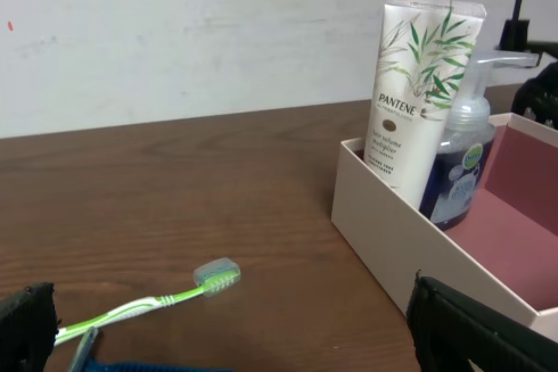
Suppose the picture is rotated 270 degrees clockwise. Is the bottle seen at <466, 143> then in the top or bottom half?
top
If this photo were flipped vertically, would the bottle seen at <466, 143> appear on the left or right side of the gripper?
right
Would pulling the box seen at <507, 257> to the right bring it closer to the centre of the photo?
no
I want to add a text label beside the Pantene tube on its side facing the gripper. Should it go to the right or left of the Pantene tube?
left
